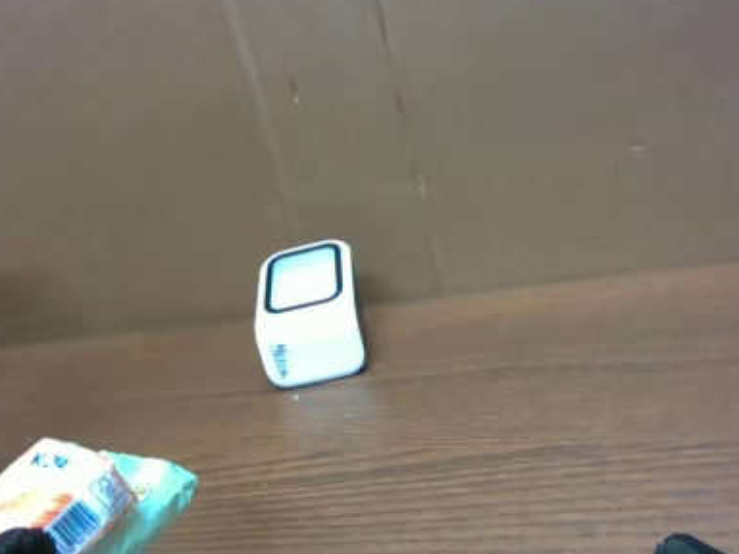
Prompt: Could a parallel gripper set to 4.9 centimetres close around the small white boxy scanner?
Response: No

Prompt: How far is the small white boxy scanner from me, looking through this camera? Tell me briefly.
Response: From the lens, the small white boxy scanner is about 53.1 centimetres away.

